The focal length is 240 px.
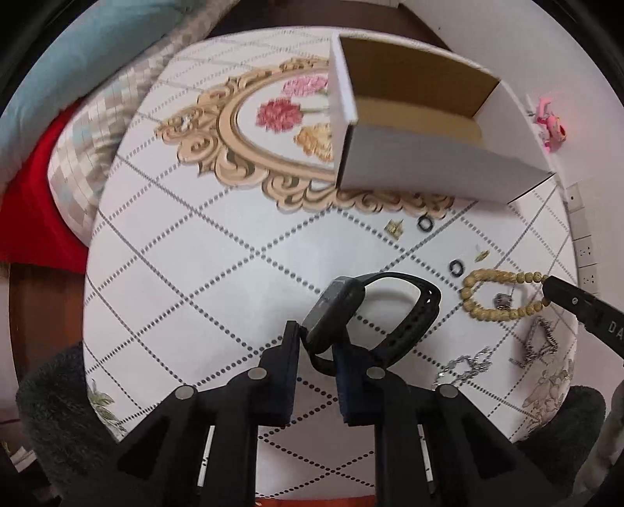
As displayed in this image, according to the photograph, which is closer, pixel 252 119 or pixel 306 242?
pixel 306 242

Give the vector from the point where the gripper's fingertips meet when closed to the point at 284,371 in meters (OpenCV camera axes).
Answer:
(-0.010, 0.005, -0.048)

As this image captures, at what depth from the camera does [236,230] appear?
167mm

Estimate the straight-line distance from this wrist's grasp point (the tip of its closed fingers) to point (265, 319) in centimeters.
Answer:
4.1

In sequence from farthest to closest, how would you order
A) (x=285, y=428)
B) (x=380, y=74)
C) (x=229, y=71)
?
(x=229, y=71), (x=380, y=74), (x=285, y=428)

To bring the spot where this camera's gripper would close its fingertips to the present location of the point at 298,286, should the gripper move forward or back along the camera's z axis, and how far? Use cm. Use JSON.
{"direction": "forward", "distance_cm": 3.0}

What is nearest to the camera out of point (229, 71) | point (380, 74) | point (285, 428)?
point (285, 428)

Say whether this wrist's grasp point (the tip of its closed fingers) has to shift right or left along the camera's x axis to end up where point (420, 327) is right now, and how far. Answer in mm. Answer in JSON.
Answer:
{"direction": "right", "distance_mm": 58}

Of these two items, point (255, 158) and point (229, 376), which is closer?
point (229, 376)

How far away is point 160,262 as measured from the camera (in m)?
0.161

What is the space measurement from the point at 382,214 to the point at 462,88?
0.177 m

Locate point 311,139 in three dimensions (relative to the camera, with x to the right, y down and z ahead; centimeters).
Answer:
(-0.2, -10.6, 18.3)

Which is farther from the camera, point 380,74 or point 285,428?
point 380,74

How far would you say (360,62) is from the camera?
154 millimetres

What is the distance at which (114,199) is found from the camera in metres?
0.170

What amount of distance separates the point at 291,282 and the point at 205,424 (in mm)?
109

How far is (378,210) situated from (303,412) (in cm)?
15.6

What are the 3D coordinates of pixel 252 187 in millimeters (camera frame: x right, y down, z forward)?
(-47, -60, 173)

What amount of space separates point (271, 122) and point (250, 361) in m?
0.197

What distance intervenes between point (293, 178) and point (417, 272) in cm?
11.7

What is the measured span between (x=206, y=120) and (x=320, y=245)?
0.171 metres

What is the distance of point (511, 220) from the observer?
0.175m

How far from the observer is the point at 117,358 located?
0.144 meters

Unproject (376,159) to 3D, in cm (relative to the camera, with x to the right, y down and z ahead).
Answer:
(3.9, -6.6, 13.6)

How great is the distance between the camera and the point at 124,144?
18.3 cm

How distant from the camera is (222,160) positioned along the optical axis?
17.8 cm

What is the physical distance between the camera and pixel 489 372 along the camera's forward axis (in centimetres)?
14.9
